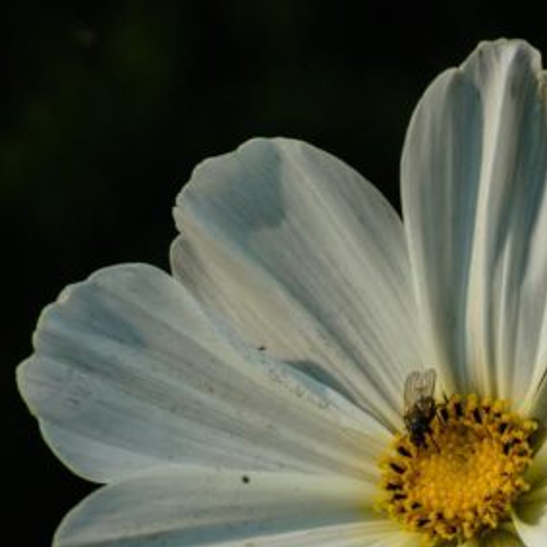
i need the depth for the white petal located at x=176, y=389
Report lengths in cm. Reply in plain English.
I'd say 23 cm.
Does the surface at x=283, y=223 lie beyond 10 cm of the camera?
yes
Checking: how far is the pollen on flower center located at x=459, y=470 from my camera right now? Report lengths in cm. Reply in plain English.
Looks like 25 cm.
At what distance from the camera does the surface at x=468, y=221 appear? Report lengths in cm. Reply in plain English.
Approximately 24 cm.
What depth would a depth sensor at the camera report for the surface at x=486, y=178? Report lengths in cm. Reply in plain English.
The camera is 23 cm from the surface at x=486, y=178.
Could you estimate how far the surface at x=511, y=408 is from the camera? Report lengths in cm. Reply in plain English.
Depth: 24 cm.
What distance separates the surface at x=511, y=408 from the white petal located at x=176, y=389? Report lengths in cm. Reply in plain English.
Roughly 3 cm.
